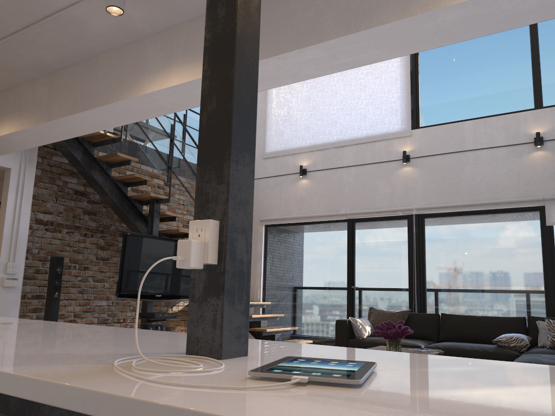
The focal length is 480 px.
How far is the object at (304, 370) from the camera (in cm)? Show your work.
Edges: (260, 366), (371, 373)
True size: about 19.9 cm
Size in pixels = sqrt((371 - 260)^2 + (373 - 366)^2) = 111 px
Distance from the camera = focal length * true size / size in pixels = 480 * 19.9 / 111 = 86.1 cm
